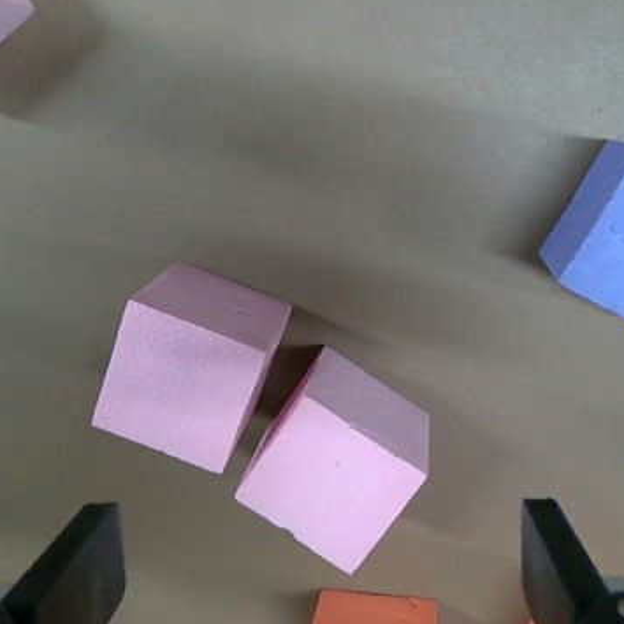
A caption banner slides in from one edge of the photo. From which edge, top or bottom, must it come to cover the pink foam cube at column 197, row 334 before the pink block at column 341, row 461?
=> top
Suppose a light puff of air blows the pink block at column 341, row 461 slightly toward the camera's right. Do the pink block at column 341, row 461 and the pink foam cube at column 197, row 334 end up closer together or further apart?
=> further apart
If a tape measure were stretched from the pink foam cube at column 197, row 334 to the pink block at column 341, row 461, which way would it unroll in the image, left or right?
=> right
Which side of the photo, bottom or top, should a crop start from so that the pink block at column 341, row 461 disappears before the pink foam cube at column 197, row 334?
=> bottom
